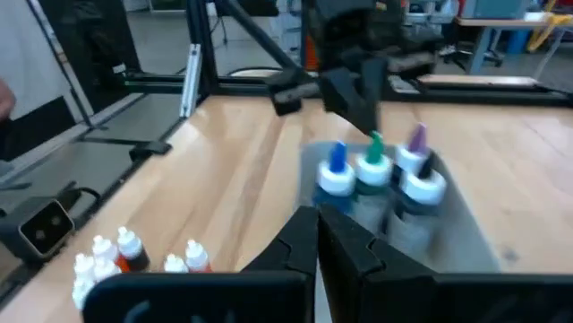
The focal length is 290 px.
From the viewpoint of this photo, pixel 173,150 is 17.8 inches away.
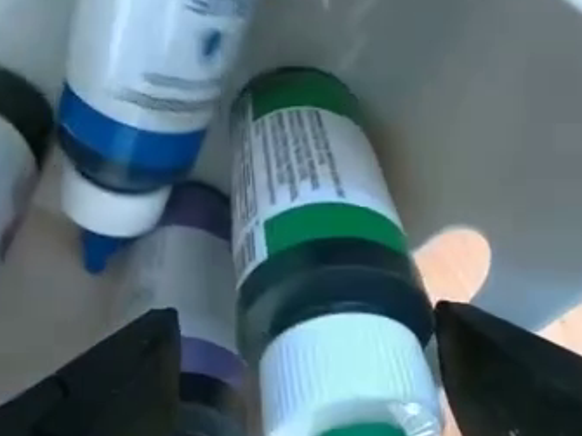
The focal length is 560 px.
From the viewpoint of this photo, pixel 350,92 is 5.5 inches away.
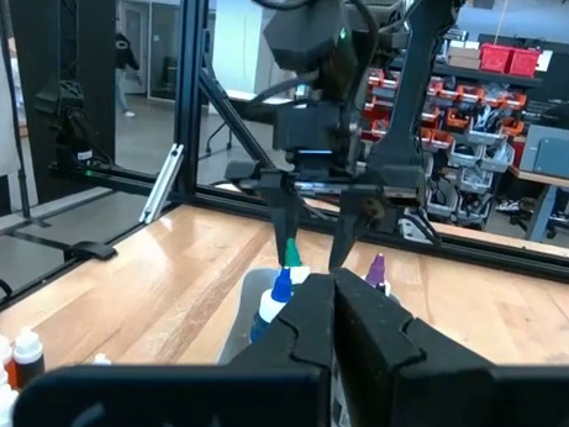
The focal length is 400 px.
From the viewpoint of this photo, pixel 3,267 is 77.2 inches away.
